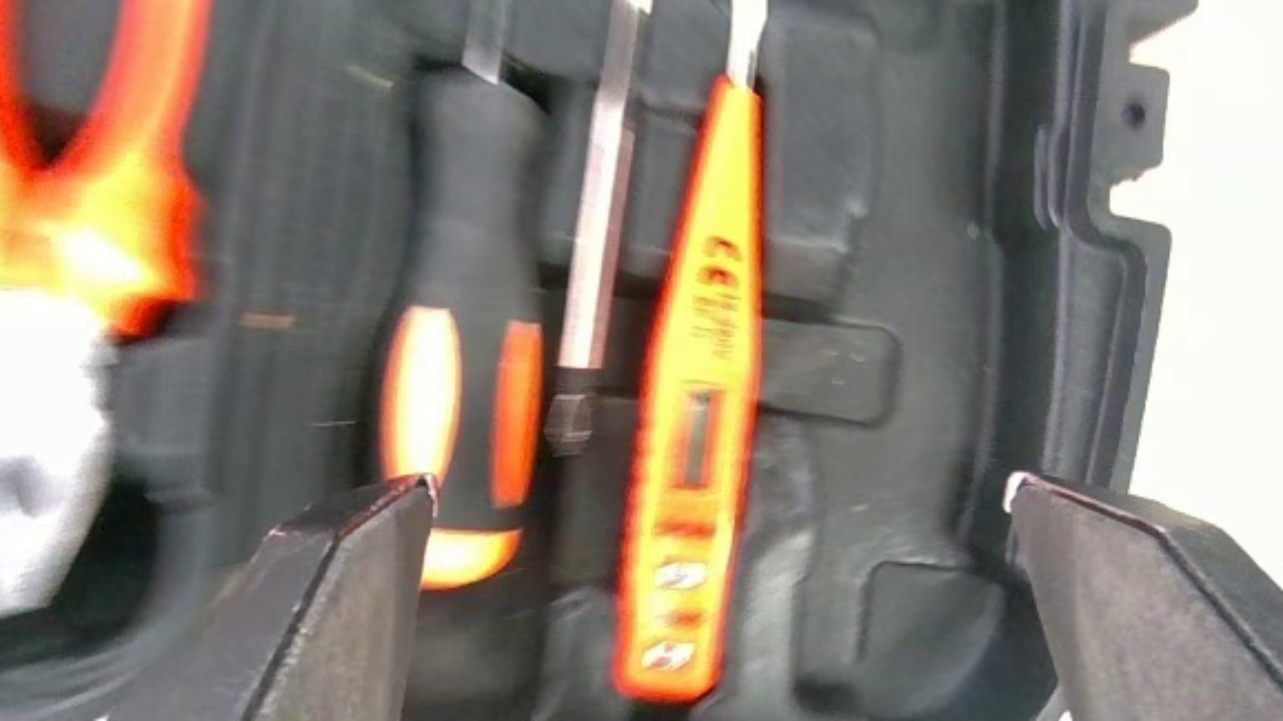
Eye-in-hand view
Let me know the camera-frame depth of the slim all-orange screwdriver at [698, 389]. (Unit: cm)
About 14.7 centimeters from the camera.
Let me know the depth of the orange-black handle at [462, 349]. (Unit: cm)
About 14.0 centimeters from the camera.
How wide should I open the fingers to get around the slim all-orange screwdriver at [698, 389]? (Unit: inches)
About 0.8 inches across.
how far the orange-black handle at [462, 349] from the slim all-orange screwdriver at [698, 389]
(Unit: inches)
1.5 inches or so.
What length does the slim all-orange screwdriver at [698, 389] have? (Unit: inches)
It measures roughly 4.4 inches.
